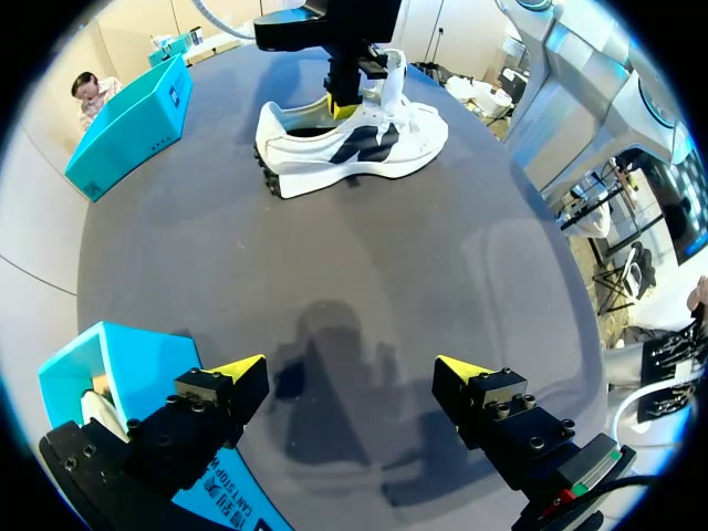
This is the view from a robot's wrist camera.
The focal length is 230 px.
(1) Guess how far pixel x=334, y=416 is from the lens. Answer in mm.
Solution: It's about 217 mm away.
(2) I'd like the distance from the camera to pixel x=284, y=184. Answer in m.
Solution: Roughly 0.274 m from the viewpoint.
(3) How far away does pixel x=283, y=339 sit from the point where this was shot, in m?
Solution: The depth is 0.240 m.
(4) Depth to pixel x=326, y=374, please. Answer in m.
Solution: Estimated at 0.232 m.
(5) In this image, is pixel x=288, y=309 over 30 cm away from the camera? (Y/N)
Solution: N
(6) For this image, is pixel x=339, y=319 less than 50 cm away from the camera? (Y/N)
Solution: Y
